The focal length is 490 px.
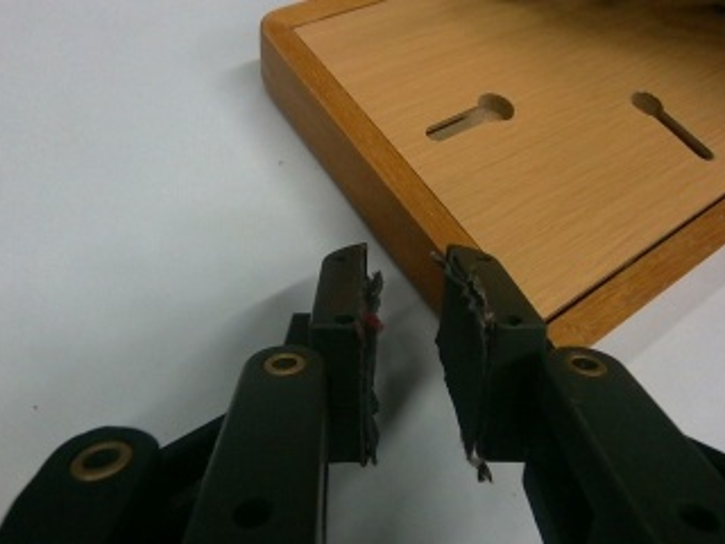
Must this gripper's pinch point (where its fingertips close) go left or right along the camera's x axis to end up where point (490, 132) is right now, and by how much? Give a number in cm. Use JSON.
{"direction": "right", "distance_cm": 2.4}

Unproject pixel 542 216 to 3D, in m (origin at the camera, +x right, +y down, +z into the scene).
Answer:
(0.044, -0.013, 0.119)

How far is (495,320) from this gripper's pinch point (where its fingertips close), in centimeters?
4.2

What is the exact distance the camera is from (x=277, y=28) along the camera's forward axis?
136mm

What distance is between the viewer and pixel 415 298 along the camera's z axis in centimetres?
12.5

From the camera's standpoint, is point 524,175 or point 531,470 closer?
point 531,470

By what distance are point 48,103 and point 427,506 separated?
0.15 meters

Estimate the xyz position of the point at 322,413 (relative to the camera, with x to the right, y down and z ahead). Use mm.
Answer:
(-5, 18, 62)

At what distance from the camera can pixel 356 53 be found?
136 millimetres

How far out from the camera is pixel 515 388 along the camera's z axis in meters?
0.07

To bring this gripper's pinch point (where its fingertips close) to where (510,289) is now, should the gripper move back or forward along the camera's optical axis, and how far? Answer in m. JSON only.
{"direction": "back", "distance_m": 0.034}

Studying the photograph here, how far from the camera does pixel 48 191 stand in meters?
0.13

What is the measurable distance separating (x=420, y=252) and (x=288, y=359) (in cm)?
5.3

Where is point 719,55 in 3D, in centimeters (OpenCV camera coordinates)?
(11.7, -7.1, 16.1)

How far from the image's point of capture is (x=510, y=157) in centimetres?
12.6

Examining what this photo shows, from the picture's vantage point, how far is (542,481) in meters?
0.07

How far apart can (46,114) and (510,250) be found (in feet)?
0.44

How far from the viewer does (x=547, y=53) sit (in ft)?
0.49

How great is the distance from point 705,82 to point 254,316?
0.506 ft

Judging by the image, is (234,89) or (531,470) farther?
(234,89)

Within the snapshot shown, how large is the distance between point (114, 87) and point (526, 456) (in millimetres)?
149

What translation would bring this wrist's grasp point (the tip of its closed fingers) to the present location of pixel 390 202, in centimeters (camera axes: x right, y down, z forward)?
(-0.3, -1.9, 0.7)

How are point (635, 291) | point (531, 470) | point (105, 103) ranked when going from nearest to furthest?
point (531, 470), point (635, 291), point (105, 103)

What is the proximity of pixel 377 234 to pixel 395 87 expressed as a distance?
1.58 inches

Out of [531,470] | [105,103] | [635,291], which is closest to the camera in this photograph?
[531,470]

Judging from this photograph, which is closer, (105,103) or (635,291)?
(635,291)

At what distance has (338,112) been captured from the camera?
0.410ft
